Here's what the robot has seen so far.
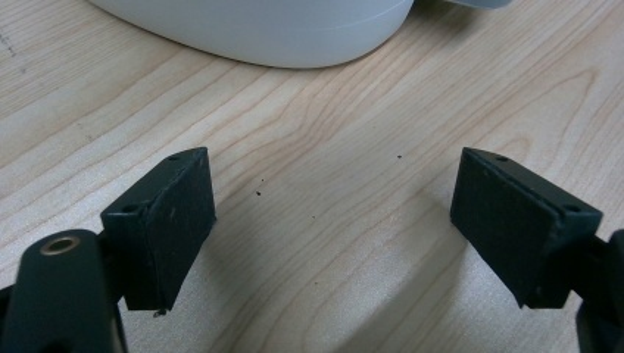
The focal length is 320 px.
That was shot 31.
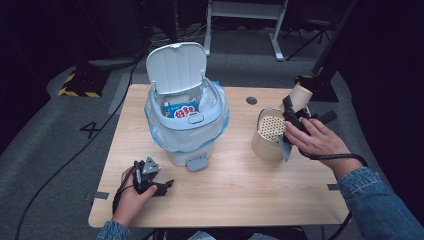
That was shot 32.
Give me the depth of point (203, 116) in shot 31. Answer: 11.7 centimeters
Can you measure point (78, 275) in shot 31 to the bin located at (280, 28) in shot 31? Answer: 9.1 centimeters
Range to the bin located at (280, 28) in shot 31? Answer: 10.8 centimeters
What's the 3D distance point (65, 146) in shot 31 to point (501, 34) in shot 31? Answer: 17.9 centimeters
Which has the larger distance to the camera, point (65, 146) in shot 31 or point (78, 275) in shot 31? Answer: Point (65, 146) in shot 31
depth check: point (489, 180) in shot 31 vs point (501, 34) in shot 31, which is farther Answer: Point (501, 34) in shot 31
